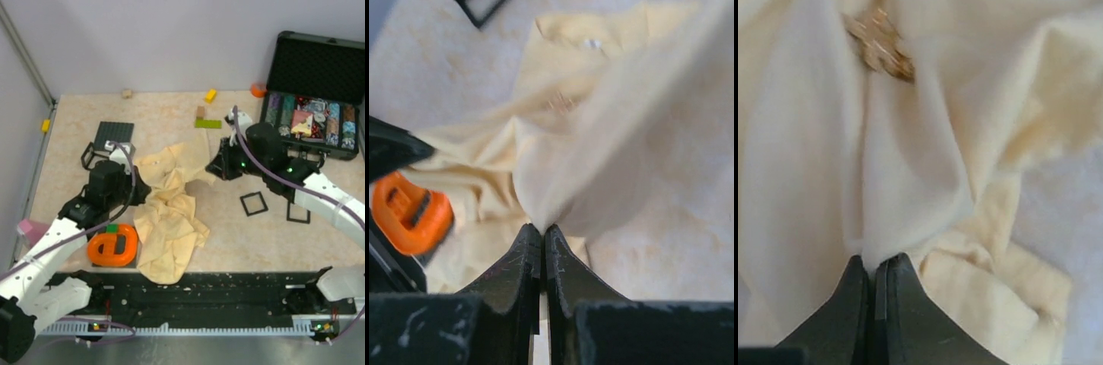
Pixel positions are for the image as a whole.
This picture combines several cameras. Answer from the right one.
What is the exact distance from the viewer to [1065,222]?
0.356 metres

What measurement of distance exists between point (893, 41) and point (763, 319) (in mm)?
162

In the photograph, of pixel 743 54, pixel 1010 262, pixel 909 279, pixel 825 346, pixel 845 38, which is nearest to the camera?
pixel 825 346

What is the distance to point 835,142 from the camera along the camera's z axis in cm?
19.1

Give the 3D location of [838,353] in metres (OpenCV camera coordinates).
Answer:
(-0.013, 0.026, 0.077)

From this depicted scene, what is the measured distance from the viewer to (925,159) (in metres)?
0.166

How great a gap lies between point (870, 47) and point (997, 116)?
0.076 meters

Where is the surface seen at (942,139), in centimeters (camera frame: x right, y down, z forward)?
(0.7, -1.4, 16.8)

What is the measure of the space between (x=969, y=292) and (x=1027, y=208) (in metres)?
0.087

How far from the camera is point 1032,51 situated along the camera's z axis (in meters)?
0.168

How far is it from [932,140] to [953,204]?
28 mm

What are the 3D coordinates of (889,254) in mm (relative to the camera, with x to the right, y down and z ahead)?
(-9, 20, 137)

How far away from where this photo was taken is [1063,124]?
181 mm

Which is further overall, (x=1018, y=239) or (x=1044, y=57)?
(x=1018, y=239)

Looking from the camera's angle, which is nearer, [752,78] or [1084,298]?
[752,78]

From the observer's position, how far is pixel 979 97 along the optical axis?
17.4 centimetres

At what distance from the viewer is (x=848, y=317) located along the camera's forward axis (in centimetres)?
9.5

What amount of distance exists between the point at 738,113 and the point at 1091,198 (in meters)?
0.244

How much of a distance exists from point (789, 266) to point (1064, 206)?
8.77 inches

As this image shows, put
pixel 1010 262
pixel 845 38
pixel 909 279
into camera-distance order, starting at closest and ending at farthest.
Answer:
pixel 909 279, pixel 845 38, pixel 1010 262

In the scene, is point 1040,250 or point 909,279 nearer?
point 909,279

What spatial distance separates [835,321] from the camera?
9.3 cm

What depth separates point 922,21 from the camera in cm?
22.3
